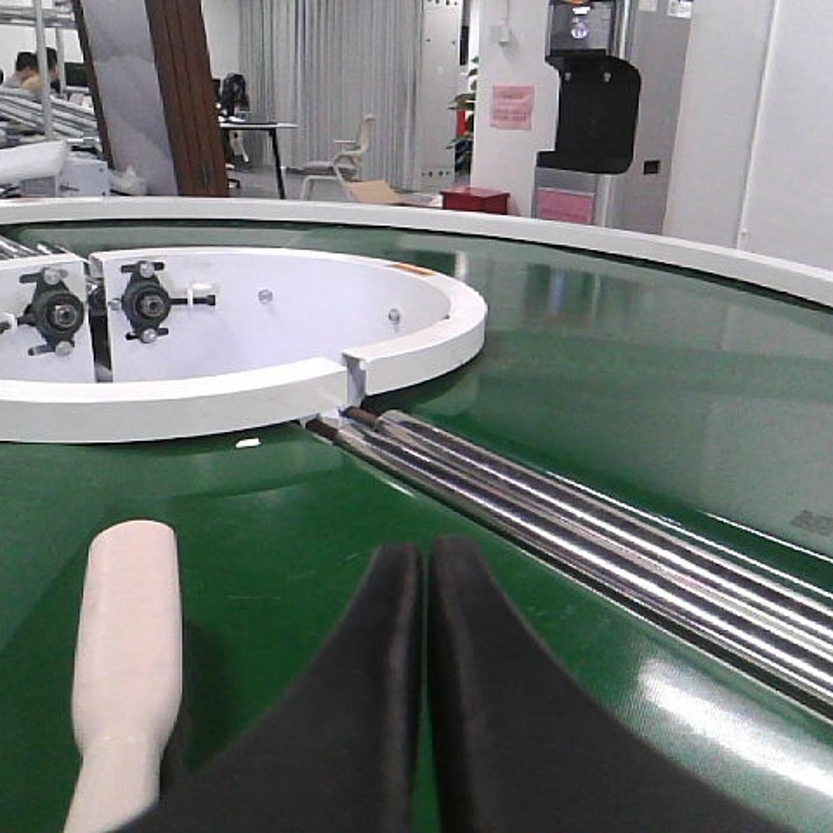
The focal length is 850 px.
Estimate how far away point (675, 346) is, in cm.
94.3
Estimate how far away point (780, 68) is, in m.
3.326
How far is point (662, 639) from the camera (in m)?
0.424
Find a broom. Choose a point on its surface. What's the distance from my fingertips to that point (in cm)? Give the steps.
Where the fingertips would meet: at (418, 600), depth ≈ 12.0 cm
Broom: at (127, 641), depth ≈ 32.5 cm
Forward = object depth − fingertip depth = 32.5 − 12.0 = 20.5 cm
Right of the fingertips ≈ -11.0 cm
Down from the fingertips ≈ 6.6 cm
Straight-line distance = √(forward² + right² + down²) = √(20.5² + (-11.0)² + 6.6²) = 24.2 cm
